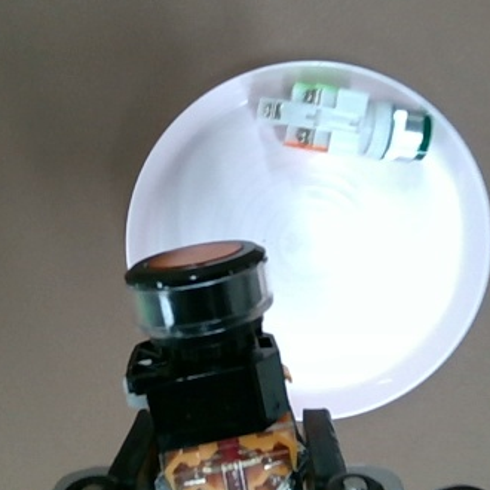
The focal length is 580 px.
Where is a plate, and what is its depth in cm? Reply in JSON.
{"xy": [379, 245], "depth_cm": 30.6}
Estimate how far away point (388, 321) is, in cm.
31.3
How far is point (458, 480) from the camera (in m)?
0.33
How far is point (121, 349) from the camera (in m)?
0.32
